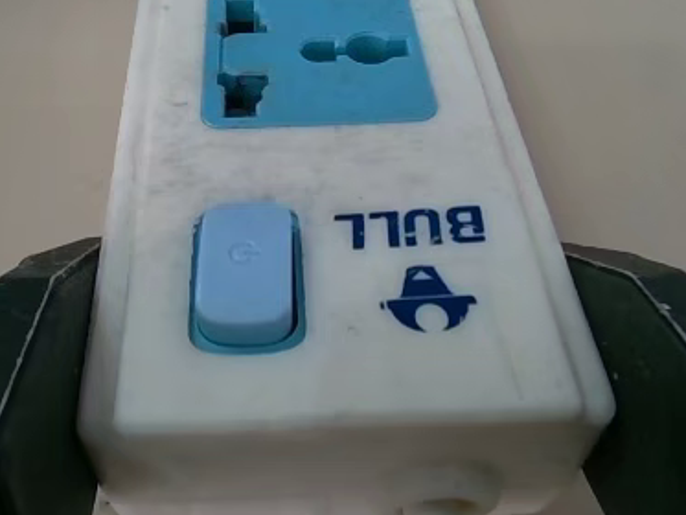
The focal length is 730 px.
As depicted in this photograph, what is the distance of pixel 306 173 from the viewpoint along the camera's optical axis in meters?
0.090

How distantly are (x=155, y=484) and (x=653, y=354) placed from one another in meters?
0.052

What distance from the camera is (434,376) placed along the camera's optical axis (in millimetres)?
75

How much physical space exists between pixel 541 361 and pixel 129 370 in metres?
0.042

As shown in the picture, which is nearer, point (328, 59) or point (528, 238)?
point (528, 238)

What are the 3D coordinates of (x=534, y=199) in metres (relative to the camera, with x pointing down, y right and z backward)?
(-0.007, 0.023, -0.090)

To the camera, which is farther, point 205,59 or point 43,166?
point 43,166

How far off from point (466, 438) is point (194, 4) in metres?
0.078

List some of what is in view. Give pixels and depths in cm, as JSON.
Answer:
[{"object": "power strip", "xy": [324, 120], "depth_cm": 9.6}, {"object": "light-blue switch", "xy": [241, 280], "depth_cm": 7.7}]

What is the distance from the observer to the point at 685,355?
0.070 metres

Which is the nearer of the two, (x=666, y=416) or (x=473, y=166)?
(x=666, y=416)

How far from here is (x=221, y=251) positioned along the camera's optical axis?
0.079m

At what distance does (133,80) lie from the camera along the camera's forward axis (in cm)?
10.2

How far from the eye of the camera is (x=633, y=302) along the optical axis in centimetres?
7.7

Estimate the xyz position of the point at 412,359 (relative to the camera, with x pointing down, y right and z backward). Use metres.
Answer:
(0.010, 0.007, -0.076)

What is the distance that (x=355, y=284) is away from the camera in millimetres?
81

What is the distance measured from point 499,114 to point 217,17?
0.046 meters

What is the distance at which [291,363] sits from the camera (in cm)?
7.5
